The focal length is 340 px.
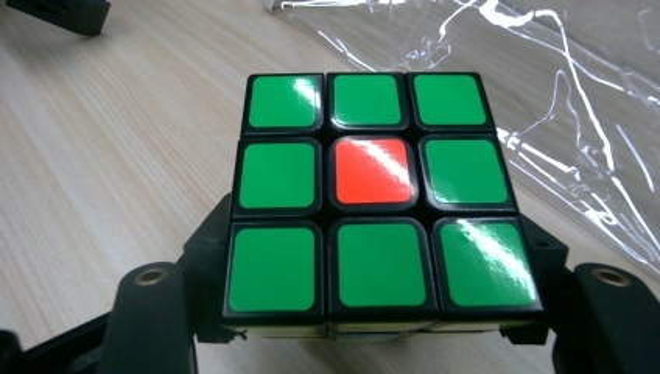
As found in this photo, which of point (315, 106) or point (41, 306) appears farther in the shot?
point (41, 306)

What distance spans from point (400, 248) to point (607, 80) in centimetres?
19.6

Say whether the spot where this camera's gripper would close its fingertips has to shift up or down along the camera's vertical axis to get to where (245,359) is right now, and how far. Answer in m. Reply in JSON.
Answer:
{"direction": "down", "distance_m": 0.054}

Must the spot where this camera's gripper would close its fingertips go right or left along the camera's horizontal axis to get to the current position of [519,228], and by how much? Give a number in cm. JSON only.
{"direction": "right", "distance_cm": 2.4}

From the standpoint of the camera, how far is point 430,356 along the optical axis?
11.8 centimetres

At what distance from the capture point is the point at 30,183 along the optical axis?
152 millimetres

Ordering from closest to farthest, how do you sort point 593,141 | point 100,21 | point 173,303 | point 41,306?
point 173,303, point 41,306, point 593,141, point 100,21

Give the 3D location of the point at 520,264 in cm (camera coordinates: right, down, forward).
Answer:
(3.2, 1.3, 5.6)

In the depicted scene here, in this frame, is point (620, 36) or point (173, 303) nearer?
point (173, 303)

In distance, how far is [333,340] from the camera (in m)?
0.12

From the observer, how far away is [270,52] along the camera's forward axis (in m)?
0.19

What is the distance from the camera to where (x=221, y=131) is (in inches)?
6.49

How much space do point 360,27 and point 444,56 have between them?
52 mm

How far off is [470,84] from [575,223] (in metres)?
0.11

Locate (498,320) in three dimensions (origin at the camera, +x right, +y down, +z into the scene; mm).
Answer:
(27, 21, 53)

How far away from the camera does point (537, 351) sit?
0.377 ft

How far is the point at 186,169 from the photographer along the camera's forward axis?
155 millimetres

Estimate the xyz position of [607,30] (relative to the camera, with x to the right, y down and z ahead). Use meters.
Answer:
(0.164, -0.092, 0.199)

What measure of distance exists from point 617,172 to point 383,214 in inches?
6.04

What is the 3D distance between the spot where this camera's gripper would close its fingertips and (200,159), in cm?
8.4

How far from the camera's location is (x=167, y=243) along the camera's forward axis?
138 millimetres

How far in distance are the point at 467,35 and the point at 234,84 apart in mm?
137

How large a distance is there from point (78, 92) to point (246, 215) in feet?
0.57

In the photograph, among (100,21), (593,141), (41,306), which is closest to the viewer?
(41,306)

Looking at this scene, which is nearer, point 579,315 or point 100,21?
point 579,315

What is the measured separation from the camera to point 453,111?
0.07 meters

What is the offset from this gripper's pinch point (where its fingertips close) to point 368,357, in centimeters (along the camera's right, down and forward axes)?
(0.5, 5.3, 0.6)
